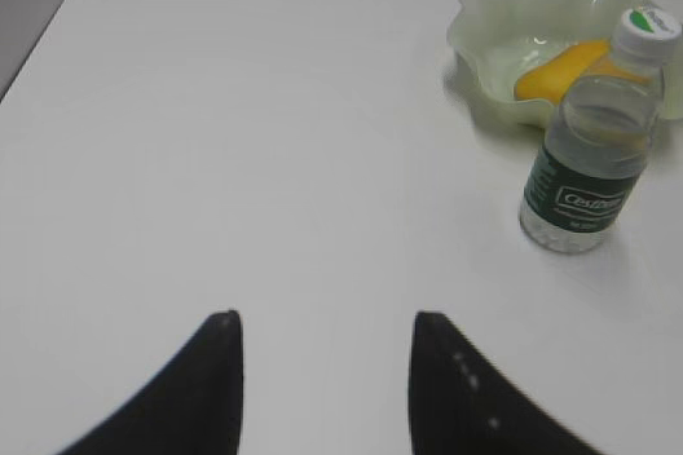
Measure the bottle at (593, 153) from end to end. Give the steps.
Actual size ≈ 17.0 cm
Edges: (557, 250), (649, 7)
Size in pixels = sqrt((649 - 557)^2 + (250 - 7)^2) = 260 px
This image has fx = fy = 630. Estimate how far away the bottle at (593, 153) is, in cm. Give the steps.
Distance from the camera = focal length * actual size / size in pixels = 630 * 17.0 / 260 = 41.2 cm
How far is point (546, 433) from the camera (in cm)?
7.8
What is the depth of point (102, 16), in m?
0.64
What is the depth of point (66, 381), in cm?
37.1
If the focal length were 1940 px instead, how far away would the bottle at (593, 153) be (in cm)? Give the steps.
Distance from the camera = focal length * actual size / size in pixels = 1940 * 17.0 / 260 = 126.8 cm
